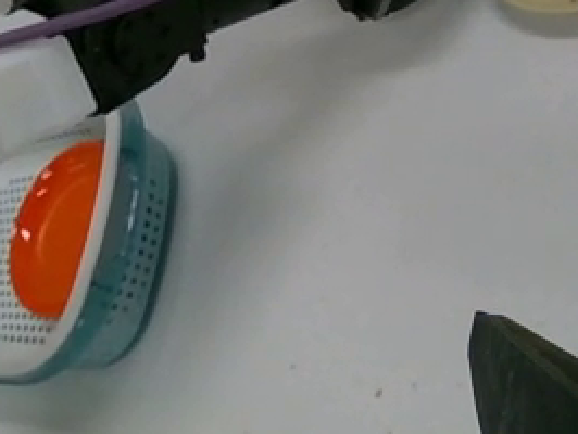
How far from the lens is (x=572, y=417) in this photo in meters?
0.10

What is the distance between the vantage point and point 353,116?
586 mm

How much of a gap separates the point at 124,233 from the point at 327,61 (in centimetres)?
18.9

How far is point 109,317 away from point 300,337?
0.14 m

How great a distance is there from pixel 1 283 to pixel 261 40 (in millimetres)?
348

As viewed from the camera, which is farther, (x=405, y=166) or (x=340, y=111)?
(x=340, y=111)

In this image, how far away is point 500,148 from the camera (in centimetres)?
50.5

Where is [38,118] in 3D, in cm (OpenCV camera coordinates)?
(-12.7, -5.0, 42.9)

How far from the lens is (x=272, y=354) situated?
566 millimetres

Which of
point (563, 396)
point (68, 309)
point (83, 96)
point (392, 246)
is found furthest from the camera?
point (68, 309)

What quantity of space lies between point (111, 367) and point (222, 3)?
32.5cm

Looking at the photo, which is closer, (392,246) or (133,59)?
(133,59)

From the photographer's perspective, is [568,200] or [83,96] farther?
[568,200]

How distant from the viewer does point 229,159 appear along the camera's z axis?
65.3 centimetres

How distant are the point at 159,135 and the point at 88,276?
18.0 cm

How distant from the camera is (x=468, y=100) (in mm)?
531

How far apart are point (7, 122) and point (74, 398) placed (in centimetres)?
32.9

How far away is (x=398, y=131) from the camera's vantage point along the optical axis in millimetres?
556

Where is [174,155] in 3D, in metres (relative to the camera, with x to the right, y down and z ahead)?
(-0.093, -0.050, 0.698)

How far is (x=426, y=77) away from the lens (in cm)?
55.6

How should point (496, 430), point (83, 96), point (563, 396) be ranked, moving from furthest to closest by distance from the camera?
point (83, 96), point (496, 430), point (563, 396)

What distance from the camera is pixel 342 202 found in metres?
0.57

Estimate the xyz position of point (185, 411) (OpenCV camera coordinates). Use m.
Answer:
(-0.073, 0.137, 0.601)
